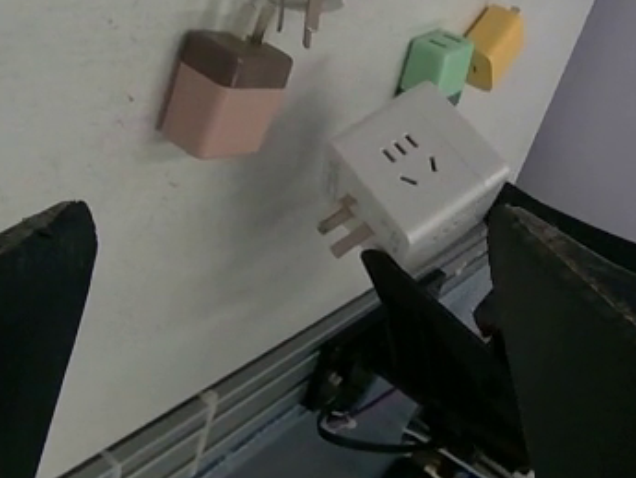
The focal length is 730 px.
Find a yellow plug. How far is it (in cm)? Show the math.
Location: (498, 32)
Endpoints: (495, 6), (495, 83)
Size in the image = 83 - 6 = 77 px
Physical size: about 5.3 cm
Depth = focal length * physical size / size in the image = 730 * 5.3 / 77 = 50.2 cm
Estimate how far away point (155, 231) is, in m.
0.319
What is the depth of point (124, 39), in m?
0.253
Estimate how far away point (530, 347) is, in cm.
11.9
